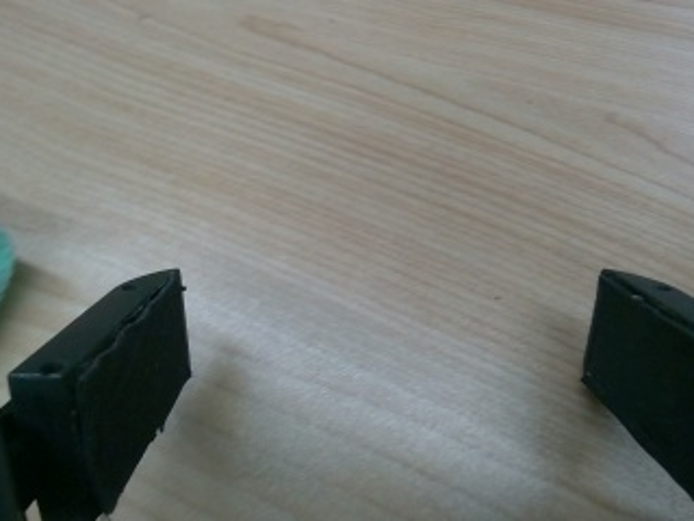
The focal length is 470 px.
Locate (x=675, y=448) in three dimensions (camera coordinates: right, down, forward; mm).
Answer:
(48, 27, 68)

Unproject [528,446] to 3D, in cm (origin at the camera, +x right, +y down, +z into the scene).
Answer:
(3.6, 3.7, 9.4)

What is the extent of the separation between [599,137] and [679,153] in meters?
0.02

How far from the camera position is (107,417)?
0.210 ft

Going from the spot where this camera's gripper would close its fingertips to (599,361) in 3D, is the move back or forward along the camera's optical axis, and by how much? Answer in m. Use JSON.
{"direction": "back", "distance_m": 0.026}

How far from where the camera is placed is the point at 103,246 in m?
0.12

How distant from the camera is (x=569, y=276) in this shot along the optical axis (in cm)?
10.9

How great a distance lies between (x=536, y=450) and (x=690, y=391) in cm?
3.6

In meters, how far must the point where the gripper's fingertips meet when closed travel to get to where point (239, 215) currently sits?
0.04

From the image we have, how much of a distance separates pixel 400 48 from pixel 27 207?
115mm

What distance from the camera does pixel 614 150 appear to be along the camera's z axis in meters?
0.12

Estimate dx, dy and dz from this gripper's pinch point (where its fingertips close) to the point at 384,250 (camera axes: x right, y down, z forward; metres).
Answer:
(0.001, -0.011, 0.002)

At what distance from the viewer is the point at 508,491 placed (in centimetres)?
9.0

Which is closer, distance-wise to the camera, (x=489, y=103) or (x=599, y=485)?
(x=599, y=485)

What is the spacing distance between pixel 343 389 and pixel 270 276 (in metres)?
0.03

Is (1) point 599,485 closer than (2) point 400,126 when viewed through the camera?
Yes

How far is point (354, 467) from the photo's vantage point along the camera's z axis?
0.09 meters

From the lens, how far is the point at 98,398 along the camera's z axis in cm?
6.2

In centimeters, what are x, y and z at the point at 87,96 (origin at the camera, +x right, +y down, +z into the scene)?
(-7.9, -5.0, 14.2)

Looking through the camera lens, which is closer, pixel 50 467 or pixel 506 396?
pixel 50 467

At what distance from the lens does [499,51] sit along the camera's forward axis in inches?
5.54

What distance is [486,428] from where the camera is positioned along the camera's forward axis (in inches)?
3.76

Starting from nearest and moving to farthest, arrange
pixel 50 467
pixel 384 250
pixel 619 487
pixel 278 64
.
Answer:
1. pixel 50 467
2. pixel 619 487
3. pixel 384 250
4. pixel 278 64

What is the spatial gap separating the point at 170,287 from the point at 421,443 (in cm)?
5.8

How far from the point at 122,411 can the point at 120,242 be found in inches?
2.47

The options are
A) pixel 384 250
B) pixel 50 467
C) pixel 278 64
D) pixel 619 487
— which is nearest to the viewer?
pixel 50 467

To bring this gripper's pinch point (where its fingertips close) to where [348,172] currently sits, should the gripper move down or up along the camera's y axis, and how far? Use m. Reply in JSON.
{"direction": "up", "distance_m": 0.032}
